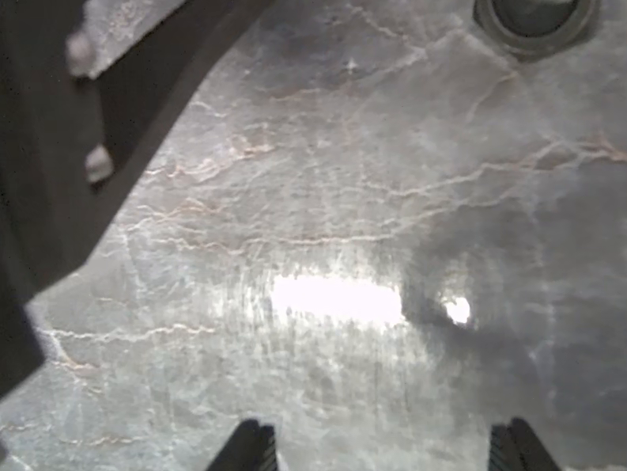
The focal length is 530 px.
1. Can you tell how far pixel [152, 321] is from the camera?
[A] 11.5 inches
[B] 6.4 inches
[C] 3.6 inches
[B] 6.4 inches
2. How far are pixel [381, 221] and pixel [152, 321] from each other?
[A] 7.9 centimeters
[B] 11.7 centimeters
[A] 7.9 centimeters
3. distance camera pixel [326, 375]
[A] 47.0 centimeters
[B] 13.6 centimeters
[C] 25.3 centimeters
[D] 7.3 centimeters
[B] 13.6 centimeters
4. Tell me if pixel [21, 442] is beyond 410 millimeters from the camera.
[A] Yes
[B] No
[B] No
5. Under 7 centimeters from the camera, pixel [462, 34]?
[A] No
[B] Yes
[A] No
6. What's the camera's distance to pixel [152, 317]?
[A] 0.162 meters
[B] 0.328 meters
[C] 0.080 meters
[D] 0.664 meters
[A] 0.162 meters
